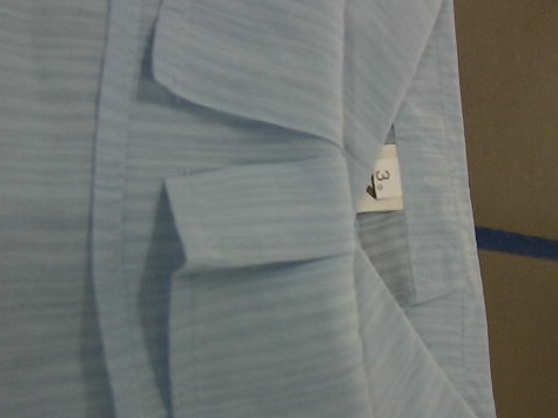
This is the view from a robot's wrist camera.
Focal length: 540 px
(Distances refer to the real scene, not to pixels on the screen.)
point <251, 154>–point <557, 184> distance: 6.8 inches
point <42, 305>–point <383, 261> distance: 4.5 inches
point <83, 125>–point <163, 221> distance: 1.3 inches
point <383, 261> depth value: 7.9 inches
